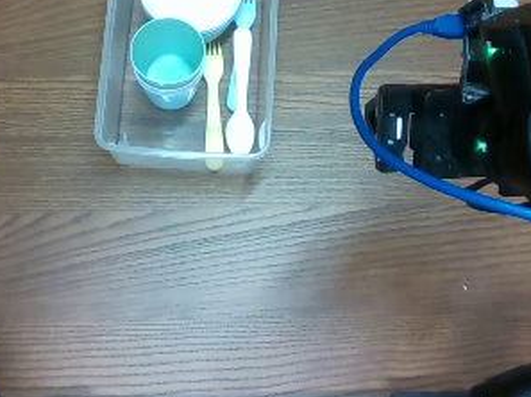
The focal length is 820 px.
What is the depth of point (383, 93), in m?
0.59
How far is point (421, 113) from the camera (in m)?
0.58
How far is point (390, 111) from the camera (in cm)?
59.8
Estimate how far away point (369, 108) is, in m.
0.66
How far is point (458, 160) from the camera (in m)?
0.59
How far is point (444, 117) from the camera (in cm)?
58.6
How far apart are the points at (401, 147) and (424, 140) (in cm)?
2.3
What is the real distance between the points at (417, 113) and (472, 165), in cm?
5.3
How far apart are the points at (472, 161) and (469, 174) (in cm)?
3.7
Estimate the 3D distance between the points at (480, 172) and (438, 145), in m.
0.04
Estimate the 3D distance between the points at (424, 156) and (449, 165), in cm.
2.2
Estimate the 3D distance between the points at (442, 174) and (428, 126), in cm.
3.8
